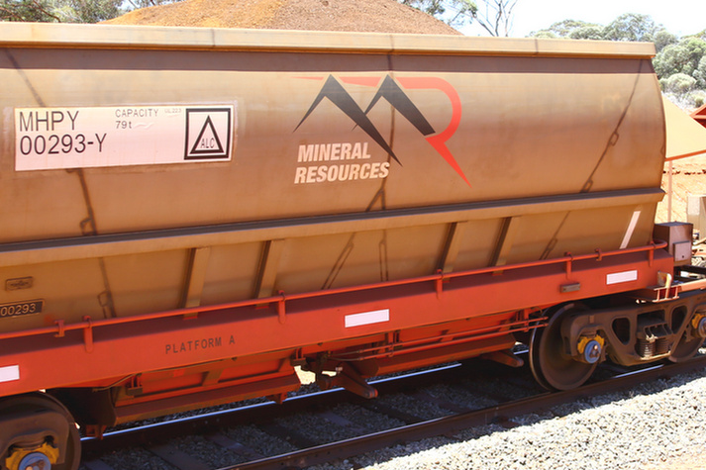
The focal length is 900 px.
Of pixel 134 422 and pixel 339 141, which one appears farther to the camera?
pixel 134 422

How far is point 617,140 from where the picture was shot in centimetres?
919

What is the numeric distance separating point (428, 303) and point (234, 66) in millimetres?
2912

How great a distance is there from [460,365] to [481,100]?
3796 mm

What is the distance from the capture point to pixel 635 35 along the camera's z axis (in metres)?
68.6

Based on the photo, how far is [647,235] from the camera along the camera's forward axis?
10021mm

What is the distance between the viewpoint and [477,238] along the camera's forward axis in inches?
347

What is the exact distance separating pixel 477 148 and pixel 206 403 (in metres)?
3.35

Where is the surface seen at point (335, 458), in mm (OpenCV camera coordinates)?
(-154, 2020, 8135)

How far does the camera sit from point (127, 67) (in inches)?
267

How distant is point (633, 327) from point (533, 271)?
1682mm

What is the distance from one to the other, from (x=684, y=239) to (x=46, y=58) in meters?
7.15

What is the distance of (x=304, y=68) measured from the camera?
743cm

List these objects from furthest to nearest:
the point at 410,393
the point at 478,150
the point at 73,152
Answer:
the point at 410,393, the point at 478,150, the point at 73,152

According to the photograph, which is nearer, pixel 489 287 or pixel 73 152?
pixel 73 152

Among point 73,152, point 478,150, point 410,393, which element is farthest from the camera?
point 410,393

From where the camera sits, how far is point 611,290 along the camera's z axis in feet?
31.9

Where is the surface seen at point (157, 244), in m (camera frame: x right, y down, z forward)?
(-1.48, 0.08, 7.08)

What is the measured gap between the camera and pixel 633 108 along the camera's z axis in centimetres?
928

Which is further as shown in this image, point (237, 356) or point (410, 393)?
point (410, 393)

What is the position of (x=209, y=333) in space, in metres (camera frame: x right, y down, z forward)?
(-1.17, 0.81, 7.54)

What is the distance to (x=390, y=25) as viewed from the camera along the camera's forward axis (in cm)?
4029

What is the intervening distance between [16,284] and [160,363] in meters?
1.25
